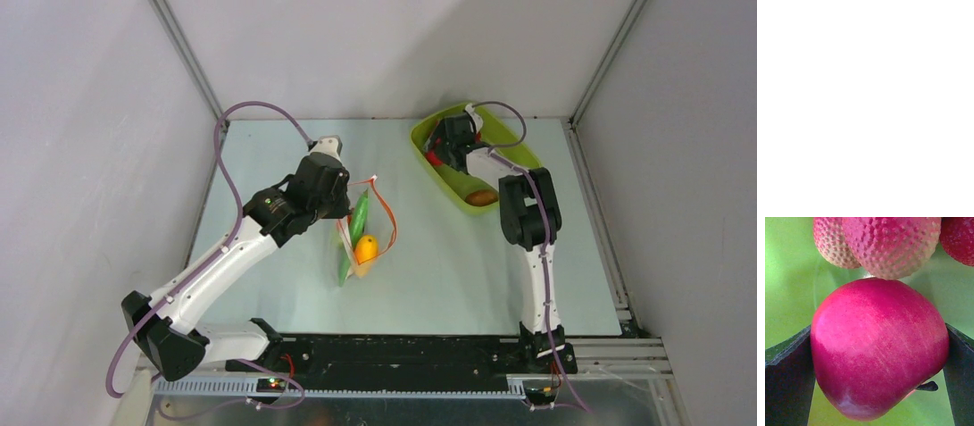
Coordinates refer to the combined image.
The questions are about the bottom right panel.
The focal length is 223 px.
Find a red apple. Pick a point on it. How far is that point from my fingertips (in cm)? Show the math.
Where the fingertips would meet: at (880, 328), depth ≈ 14.9 cm
Red apple: at (880, 343), depth ≈ 9.2 cm
Forward = object depth - fingertip depth = 9.2 - 14.9 = -5.7 cm
Right of the fingertips ≈ 0.0 cm
Down from the fingertips ≈ 0.0 cm
Distance = √(forward² + right² + down²) = √((-5.7)² + 0.0² + 0.0²) = 5.7 cm
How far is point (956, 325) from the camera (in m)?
0.15
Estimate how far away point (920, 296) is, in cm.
11.2
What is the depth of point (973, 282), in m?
0.14
